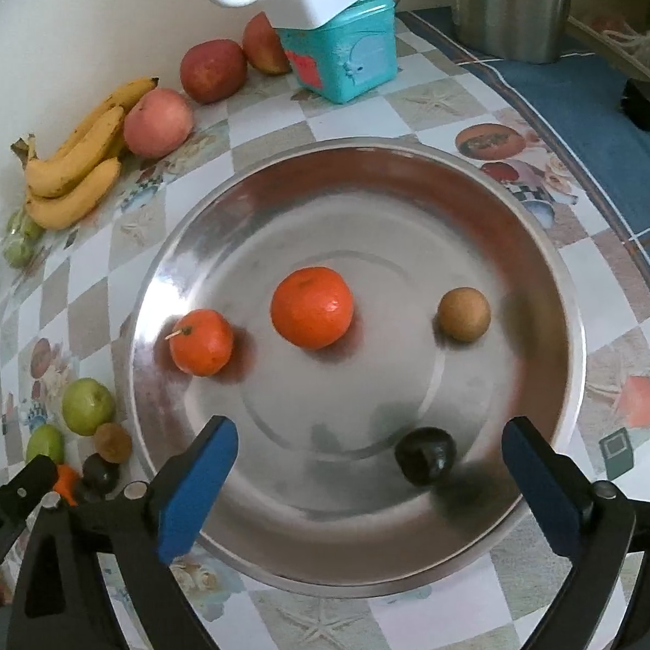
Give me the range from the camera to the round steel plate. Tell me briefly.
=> I'd say 14.6 centimeters.
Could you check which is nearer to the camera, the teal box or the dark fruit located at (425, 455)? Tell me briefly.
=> The dark fruit is closer to the camera.
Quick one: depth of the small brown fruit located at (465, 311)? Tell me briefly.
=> 14.5 centimeters or so.
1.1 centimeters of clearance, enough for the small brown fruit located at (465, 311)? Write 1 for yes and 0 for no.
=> 0
